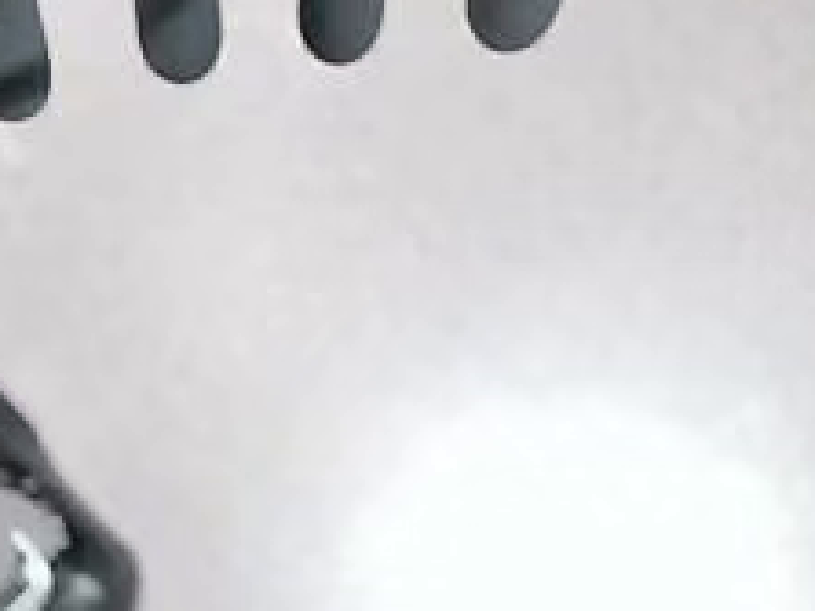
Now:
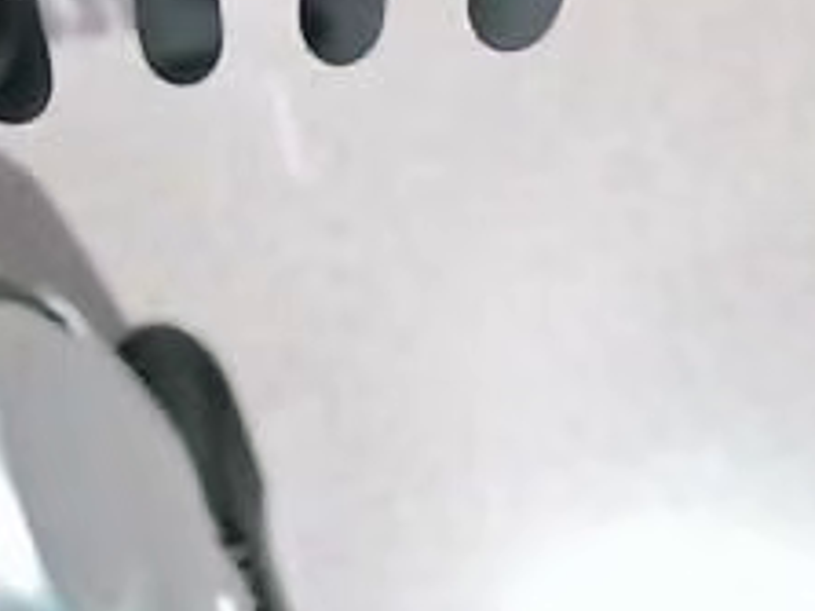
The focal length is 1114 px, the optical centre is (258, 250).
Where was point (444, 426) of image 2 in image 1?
[199, 312]
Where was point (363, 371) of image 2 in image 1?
[112, 292]
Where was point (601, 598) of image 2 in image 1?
[383, 404]
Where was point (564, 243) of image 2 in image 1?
[244, 117]
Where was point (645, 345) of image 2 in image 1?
[341, 179]
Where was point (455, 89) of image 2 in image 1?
[103, 18]
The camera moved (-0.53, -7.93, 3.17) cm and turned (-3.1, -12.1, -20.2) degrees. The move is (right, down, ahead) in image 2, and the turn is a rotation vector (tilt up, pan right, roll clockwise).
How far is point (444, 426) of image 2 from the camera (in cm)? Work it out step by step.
In image 1: (199, 312)
Lens distortion: small
With the camera's turn undone = (199, 312) rotated by (3.1, 12.1, 20.2) degrees = (423, 270)
Shift in y = 270 - 426 = -156 px
Pixels from centre = 270 - 250 = 20 px
Depth = (focal length * move down - pixels from centre * move ahead) / shift = (1114 * (-7.93) - 20 * 3.17) / (-156) = (-8834.02 - 63.4) / (-156) = -8897.42 / (-156) = 57.0 cm
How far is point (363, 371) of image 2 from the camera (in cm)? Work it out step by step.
In image 1: (112, 292)
Lens distortion: small
With the camera's turn undone = (112, 292) rotated by (3.1, 12.1, 20.2) degrees = (349, 221)
Shift in y = 221 - 371 = -150 px
Pixels from centre = 221 - 250 = -29 px
Depth = (focal length * move down - pixels from centre * move ahead) / shift = (1114 * (-7.93) - (-29) * 3.17) / (-150) = (-8834.02 - (-91.93)) / (-150) = -8742.09 / (-150) = 58.3 cm
